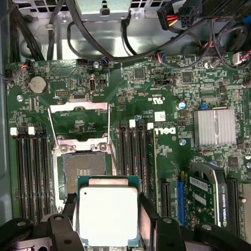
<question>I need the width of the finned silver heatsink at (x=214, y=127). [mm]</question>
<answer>46 millimeters</answer>
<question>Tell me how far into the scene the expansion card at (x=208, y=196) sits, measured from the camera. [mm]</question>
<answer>190 millimeters</answer>
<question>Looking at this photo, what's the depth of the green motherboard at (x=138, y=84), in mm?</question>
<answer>252 millimeters</answer>
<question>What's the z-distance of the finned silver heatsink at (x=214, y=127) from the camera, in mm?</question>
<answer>241 millimeters</answer>
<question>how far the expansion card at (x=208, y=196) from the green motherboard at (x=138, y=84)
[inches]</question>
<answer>5.6 inches</answer>
